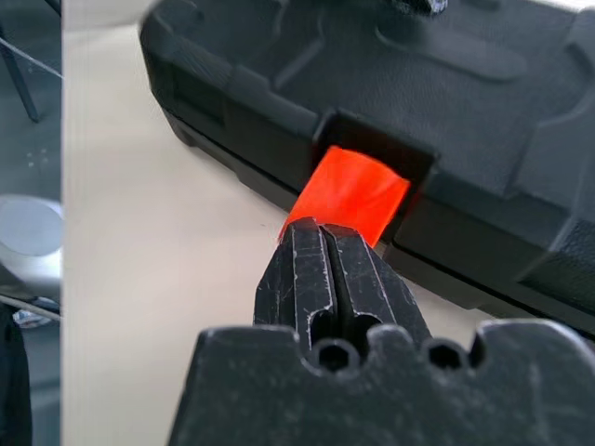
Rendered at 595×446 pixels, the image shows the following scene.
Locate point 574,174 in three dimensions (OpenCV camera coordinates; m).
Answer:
(0.080, -0.013, 0.108)

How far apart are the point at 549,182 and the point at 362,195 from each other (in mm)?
53

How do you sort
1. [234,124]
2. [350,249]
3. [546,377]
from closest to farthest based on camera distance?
[546,377] < [350,249] < [234,124]

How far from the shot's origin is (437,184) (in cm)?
10.8

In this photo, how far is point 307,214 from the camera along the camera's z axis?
11.5 centimetres

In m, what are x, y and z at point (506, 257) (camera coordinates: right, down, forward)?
(0.062, 0.012, 0.110)

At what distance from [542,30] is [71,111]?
24.1 centimetres

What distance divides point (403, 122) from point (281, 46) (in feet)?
0.186

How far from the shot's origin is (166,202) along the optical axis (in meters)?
0.186

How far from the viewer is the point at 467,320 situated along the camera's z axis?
0.499ft

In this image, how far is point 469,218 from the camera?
10.7cm

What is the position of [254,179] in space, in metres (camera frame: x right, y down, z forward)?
(-0.020, -0.018, 0.166)

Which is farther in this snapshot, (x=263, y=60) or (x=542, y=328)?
(x=263, y=60)

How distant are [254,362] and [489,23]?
16.5 cm

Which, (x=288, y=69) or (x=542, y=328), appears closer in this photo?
(x=542, y=328)

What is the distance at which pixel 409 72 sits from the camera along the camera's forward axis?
0.132 metres

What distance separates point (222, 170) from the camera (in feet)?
0.643

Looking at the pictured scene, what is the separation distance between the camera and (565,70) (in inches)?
5.30

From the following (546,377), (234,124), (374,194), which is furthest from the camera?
(234,124)

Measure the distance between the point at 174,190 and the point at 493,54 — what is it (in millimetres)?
153

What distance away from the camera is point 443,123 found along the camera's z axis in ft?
0.387

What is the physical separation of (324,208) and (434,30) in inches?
3.56

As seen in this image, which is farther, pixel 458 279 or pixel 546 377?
pixel 458 279
